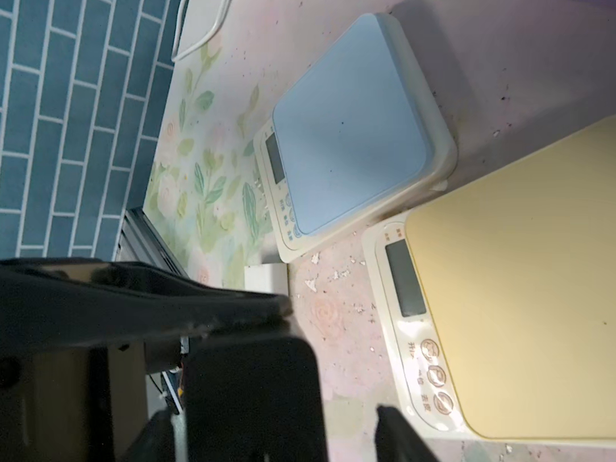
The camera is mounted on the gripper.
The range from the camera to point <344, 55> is 11.6 inches.
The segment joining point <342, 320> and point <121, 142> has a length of 20.5 inches.
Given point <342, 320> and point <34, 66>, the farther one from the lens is point <34, 66>.
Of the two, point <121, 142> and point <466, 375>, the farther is point <121, 142>.
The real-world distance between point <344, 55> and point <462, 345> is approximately 8.1 inches.
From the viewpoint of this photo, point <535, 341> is 8.2 inches away.
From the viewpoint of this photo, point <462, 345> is 9.3 inches away.
